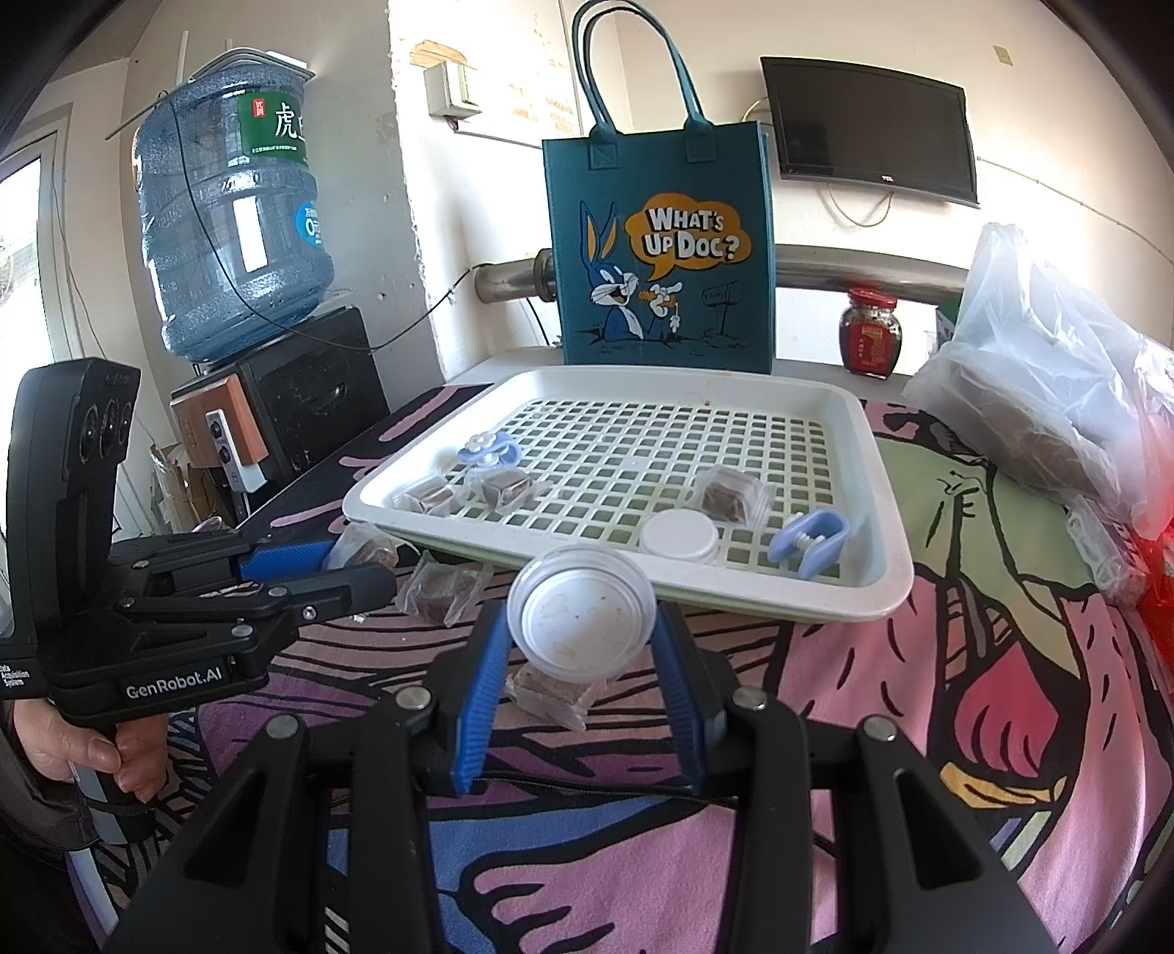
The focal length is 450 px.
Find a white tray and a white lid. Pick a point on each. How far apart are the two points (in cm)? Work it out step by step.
White tray: at (617, 442), depth ≈ 33.4 cm
White lid: at (679, 534), depth ≈ 21.6 cm
Offset across the image ≈ 6.2 cm
Depth offset = 33.4 - 21.6 = 11.8 cm
Straight-line distance = sqrt(offset across the image^2 + depth offset^2) = sqrt(6.2^2 + 11.8^2) = 13.3 cm
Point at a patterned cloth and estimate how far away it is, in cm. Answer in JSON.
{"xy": [552, 862], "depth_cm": 11.2}
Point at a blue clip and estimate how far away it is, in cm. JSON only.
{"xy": [821, 531], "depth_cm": 19.6}
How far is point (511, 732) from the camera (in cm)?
16.1
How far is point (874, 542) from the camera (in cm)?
18.0
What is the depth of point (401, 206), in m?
0.470
